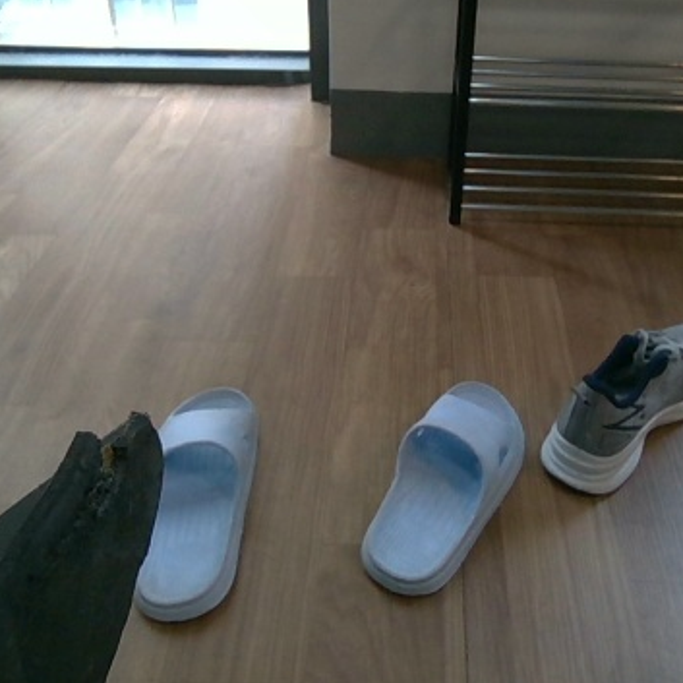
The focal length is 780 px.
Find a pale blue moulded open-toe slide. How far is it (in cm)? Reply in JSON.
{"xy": [461, 457], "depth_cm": 71.2}
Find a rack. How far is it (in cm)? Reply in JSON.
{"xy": [490, 180], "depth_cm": 125.7}
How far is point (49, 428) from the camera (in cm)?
78.6
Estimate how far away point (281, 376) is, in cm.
85.4
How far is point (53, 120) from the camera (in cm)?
147.7
